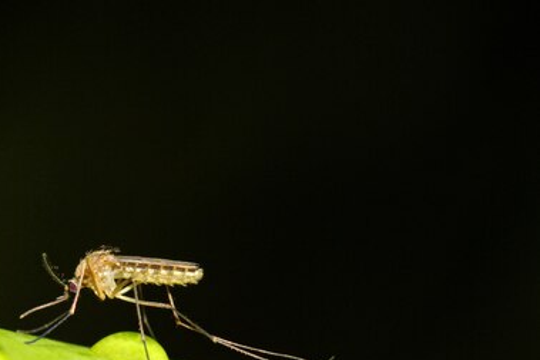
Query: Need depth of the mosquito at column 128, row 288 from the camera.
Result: 2.3in or so.
